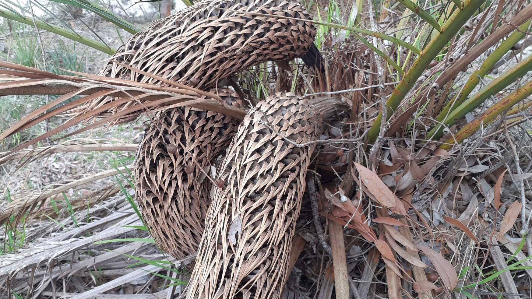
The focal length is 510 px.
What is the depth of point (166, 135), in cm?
80.5
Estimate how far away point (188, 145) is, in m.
0.799
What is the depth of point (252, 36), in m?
0.780
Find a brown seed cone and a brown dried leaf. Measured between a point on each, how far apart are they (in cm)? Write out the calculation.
Brown seed cone: pixel (218, 39), depth ~ 77.2 cm
Brown dried leaf: pixel (441, 267), depth ~ 75.6 cm
Difference across the image ~ 47.1 cm
Depth difference = 77.2 - 75.6 = 1.6 cm
Straight-line distance = sqrt(difference across the image**2 + depth difference**2) = sqrt(47.1**2 + 1.6**2) = 47.1 cm
